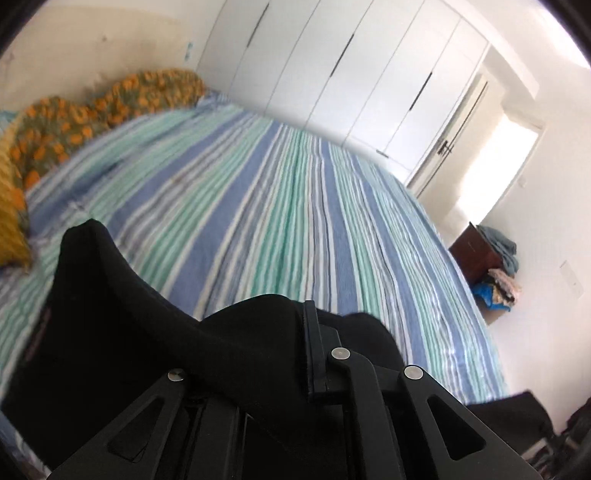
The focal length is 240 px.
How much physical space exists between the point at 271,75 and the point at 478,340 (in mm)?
2344

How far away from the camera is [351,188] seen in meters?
1.014

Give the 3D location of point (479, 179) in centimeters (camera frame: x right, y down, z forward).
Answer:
(258.8, -87.0, 248.8)

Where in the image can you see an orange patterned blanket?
(98,105)

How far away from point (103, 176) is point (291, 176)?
0.638 meters

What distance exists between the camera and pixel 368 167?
4.714 feet

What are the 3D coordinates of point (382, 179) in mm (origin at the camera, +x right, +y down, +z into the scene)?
(551, -384, 1388)

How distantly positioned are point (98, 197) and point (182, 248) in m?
0.256

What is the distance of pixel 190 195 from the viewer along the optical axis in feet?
1.766

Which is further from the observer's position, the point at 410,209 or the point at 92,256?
the point at 410,209

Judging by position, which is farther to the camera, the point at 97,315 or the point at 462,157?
the point at 462,157

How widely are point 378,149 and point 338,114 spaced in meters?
0.535

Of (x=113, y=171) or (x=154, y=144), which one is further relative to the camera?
(x=154, y=144)

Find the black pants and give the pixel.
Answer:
[117, 338]

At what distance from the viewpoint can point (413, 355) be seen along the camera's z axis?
1.507ft

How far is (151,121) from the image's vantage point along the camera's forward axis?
0.619 m

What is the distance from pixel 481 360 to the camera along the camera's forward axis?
544mm

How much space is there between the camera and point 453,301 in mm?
717

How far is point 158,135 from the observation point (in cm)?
62.7

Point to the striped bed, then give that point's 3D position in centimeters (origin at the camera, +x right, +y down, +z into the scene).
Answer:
(281, 207), at (-4.1, -9.2, 67.2)
